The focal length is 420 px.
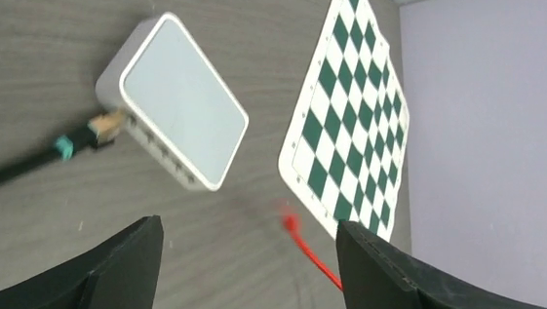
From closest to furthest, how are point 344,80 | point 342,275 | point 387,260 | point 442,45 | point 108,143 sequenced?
point 387,260
point 342,275
point 108,143
point 344,80
point 442,45

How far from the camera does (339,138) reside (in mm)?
515

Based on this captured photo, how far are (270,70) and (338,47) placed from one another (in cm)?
16.0

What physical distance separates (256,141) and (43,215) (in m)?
0.20

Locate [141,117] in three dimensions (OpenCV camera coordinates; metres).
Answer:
(-0.075, -0.021, 0.237)

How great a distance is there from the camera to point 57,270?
0.09m

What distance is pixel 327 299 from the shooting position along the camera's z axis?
0.48 meters

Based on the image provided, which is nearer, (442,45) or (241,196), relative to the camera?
(241,196)

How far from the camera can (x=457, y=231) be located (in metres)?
0.77

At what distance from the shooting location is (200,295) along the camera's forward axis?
0.985 feet

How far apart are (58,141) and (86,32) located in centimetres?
6.7

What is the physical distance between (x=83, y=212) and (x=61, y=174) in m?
0.02

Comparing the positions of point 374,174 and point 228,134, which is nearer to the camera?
point 228,134

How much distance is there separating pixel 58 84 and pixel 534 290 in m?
0.79

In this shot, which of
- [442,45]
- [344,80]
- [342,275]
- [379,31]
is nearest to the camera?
[342,275]

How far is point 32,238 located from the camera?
0.20 m

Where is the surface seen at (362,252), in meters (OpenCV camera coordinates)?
(0.024, 0.027, 0.114)

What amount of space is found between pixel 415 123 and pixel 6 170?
28.24 inches

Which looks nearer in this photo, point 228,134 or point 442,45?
point 228,134

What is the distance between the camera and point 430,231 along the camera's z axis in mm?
794

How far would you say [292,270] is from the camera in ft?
1.35

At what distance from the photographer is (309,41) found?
18.18 inches

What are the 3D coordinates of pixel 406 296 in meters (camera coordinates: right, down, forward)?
(0.026, 0.028, 0.082)
